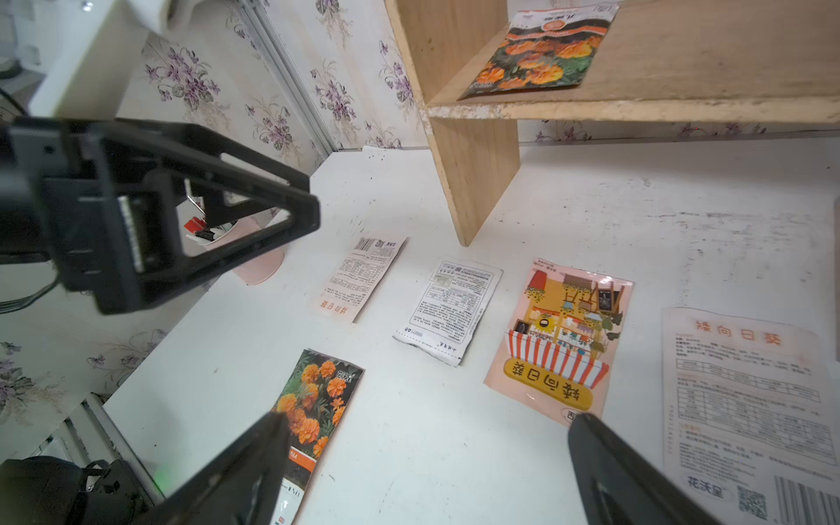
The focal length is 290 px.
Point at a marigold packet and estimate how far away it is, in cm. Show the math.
Pixel: (555, 354)
Edge pixels: (539, 411), (575, 269)
Span in pixels = √((575 - 539)² + (411 - 269)²) = 146 px
Physical span ≈ 17.1 cm
Distance from the camera = focal length × physical span / span in pixels = 290 × 17.1 / 146 = 34.0 cm
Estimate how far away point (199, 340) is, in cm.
53.6
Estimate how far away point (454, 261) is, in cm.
45.6
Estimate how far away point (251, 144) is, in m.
0.724
